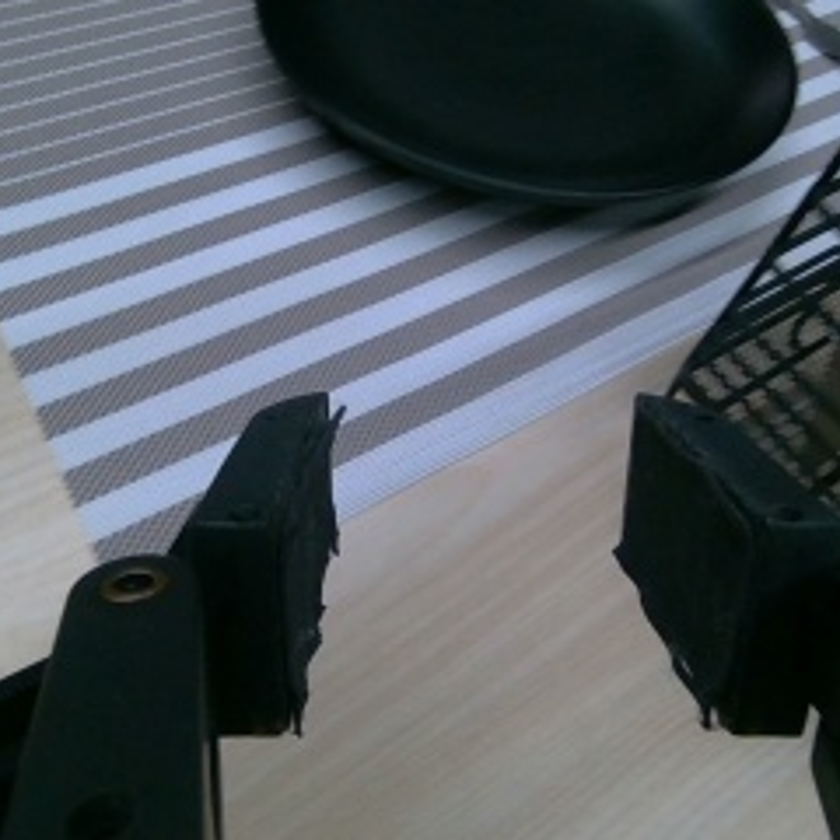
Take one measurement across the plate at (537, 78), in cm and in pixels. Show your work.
Real span ≈ 18.1 cm
Opposite edges: (302, 103), (792, 103)
Apparent span = 792 - 302 = 490 px
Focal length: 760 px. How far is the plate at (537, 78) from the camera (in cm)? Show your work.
Distance from the camera = focal length × real span / apparent span = 760 × 18.1 / 490 = 28.1 cm
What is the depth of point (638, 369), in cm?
24.1
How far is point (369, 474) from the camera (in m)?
0.210
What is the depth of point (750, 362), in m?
0.240
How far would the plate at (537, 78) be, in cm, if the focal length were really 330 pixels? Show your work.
Distance from the camera = focal length × real span / apparent span = 330 × 18.1 / 490 = 12.2 cm
